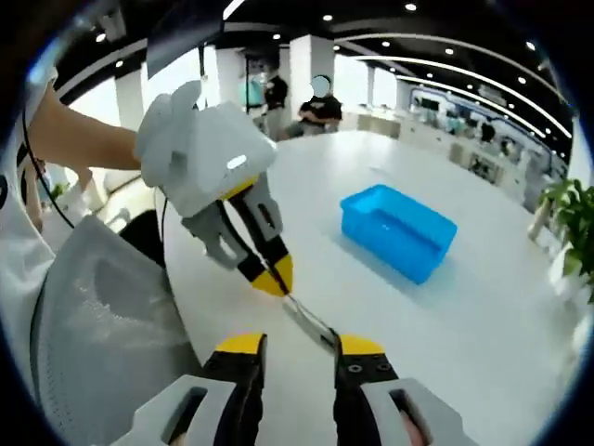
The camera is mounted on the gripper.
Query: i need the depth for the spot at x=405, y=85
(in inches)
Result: ~147.6 inches.
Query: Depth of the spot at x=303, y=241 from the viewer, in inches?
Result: ~12.0 inches.
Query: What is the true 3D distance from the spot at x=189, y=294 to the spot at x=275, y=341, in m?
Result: ~0.135 metres.
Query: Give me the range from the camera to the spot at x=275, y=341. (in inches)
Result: ~7.4 inches.
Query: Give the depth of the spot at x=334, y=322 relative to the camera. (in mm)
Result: ~202 millimetres.
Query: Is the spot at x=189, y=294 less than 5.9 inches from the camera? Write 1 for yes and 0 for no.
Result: 0
